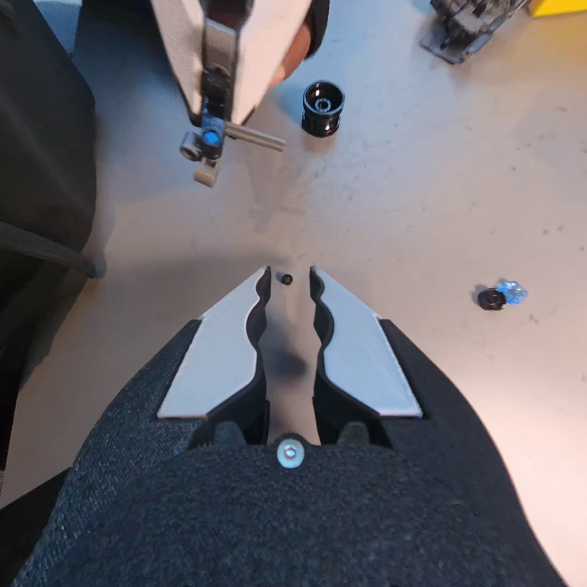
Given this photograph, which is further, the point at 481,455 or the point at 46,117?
the point at 46,117

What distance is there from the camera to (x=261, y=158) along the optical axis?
190mm

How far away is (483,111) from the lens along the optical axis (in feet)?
0.66

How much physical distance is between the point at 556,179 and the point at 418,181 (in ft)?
0.35

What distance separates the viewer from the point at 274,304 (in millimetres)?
166

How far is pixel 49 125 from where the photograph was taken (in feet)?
0.49

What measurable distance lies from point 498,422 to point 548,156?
0.21m

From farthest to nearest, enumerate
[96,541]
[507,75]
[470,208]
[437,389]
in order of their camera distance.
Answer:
1. [507,75]
2. [470,208]
3. [437,389]
4. [96,541]

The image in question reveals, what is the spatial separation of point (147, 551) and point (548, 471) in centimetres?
21.6

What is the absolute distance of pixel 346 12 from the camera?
0.729 feet

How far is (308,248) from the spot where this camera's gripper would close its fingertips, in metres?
0.03

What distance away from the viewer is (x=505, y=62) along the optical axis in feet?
0.70

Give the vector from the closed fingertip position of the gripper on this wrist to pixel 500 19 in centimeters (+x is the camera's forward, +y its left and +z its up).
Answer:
(4.4, -16.6, 20.5)

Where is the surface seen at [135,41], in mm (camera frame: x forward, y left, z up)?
(212, 135, 217)

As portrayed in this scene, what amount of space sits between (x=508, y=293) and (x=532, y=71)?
20.5cm

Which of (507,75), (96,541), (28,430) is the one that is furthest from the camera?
(507,75)

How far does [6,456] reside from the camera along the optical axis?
0.477 ft

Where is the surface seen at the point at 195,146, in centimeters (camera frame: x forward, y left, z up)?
(9.2, 3.7, 5.5)

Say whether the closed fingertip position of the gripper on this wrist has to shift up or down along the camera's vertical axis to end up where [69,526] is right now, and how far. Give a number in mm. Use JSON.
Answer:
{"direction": "down", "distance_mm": 57}

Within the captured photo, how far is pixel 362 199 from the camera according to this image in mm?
184

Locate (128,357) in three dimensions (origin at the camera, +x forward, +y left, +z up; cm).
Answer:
(15.7, 10.5, -4.1)

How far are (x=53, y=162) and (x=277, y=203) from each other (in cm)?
13.8

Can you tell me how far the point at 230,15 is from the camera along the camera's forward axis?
0.459ft

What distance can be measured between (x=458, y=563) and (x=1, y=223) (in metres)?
0.21

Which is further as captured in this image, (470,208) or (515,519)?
(470,208)

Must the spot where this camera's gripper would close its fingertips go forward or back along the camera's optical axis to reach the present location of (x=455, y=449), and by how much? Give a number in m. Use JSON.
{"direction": "back", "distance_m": 0.097}

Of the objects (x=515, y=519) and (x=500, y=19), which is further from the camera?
(x=500, y=19)
